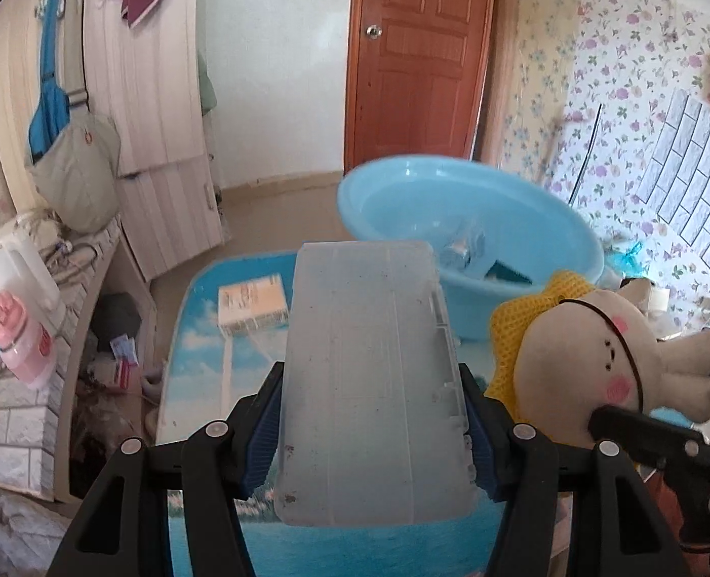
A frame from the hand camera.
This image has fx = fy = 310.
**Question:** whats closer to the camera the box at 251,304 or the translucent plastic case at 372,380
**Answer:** The translucent plastic case, it seems.

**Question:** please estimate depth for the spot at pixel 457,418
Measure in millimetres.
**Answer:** The spot at pixel 457,418 sits about 85 millimetres away.

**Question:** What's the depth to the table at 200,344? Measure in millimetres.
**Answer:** That's 252 millimetres.

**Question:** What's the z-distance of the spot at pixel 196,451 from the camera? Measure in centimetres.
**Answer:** 6.3 centimetres.

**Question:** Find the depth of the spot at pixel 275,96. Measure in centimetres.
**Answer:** The depth is 127.7 centimetres.

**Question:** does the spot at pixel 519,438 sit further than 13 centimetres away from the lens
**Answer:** no

